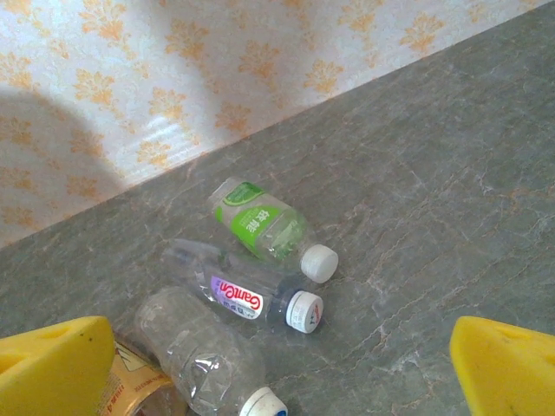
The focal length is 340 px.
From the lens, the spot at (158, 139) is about 51.9 centimeters away.
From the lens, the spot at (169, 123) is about 50.2 centimeters away.
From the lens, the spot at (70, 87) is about 44.4 centimeters away.
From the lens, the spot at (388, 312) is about 28.8 centimeters away.
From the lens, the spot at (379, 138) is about 41.6 centimeters away.
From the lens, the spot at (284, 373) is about 29.0 centimeters away.
